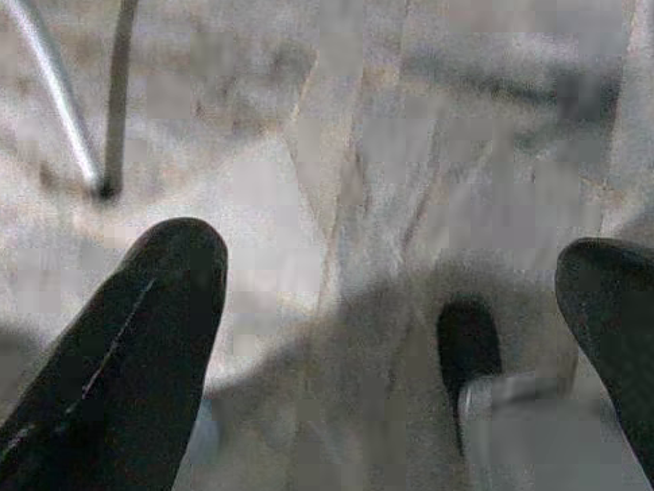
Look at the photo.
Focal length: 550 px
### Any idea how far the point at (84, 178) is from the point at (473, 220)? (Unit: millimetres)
481 mm.

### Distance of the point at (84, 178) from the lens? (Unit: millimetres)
694 mm.

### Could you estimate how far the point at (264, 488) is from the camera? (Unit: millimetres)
650 mm.

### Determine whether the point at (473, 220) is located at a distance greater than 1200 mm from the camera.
Nope.

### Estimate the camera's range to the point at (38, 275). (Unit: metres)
0.705 m.

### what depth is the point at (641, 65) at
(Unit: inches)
23.3 in.

